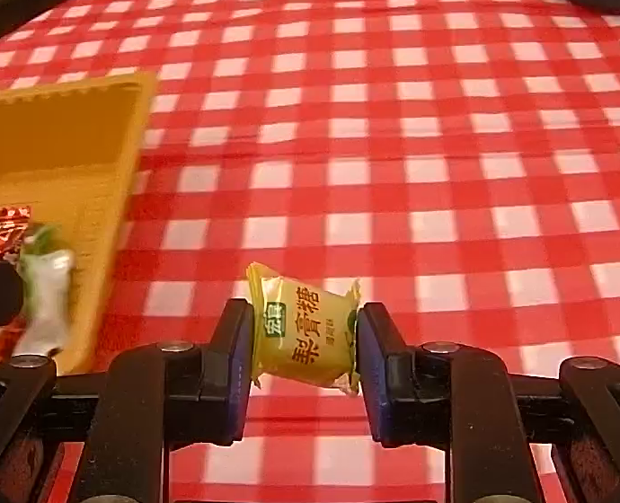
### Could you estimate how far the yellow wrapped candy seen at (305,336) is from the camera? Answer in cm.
14.3 cm.

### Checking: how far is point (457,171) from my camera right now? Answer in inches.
18.6 in.

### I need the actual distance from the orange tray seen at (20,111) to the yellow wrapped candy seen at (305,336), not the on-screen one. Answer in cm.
43.8 cm.

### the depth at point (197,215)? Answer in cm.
47.1 cm.

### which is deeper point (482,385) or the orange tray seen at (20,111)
The orange tray seen at (20,111).

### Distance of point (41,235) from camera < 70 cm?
Yes.

